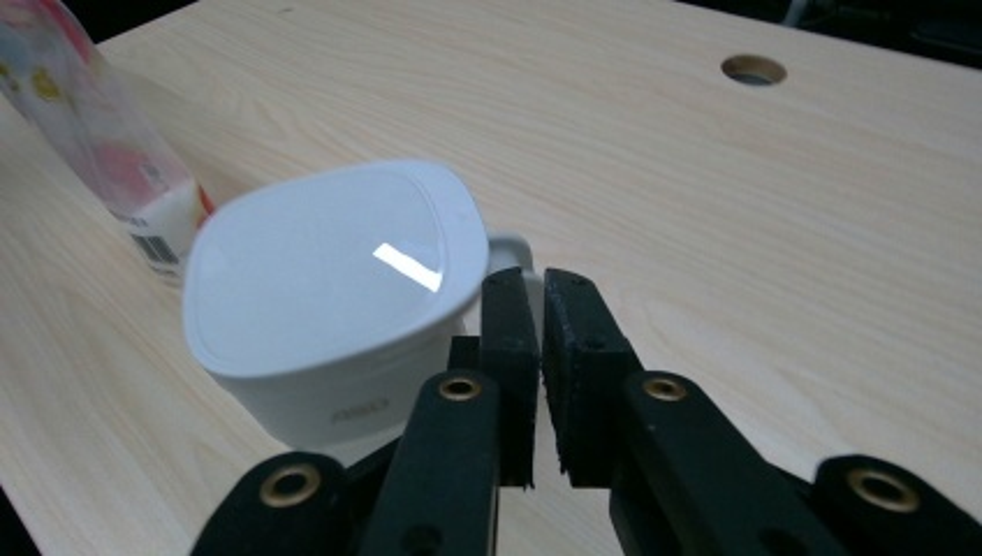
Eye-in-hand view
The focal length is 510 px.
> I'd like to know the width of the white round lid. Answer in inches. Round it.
3 inches
